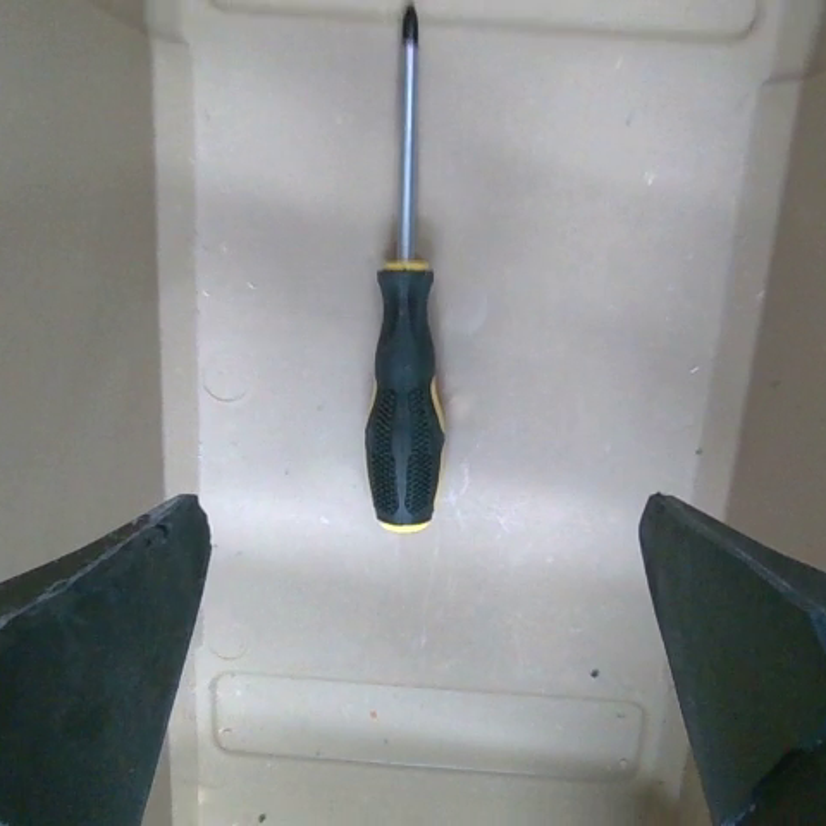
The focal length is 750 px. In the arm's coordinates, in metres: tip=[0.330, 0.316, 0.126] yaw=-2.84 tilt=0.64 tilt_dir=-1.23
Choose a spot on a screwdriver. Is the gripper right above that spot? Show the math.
Screwdriver: pixel (403, 429)
Going straight down, the gripper lands at: (440, 410)
Offset right in the picture ≈ -0.011 m
Offset up in the picture ≈ -0.005 m
Picture right, in the arm's axes = (cos(yaw), sin(yaw)) = (cos(-2.84), sin(-2.84)) = (-0.955, -0.297)
Picture up, in the arm's axes = (-sin(yaw), cos(yaw)) = (0.297, -0.955)
Move = offset right · picture right + offset up · picture up = -0.011 · (-0.955, -0.297) + (-0.005) · (0.297, -0.955) = (0.009, 0.008) m
Target = tip + move = (0.330, 0.316) + (0.009, 0.008) = (0.339, 0.324) m
Distance to move = √(0.009² + 0.008²) = 0.012 m
Lined up (within 0.02 m)? 0.012 < 0.02, so yes
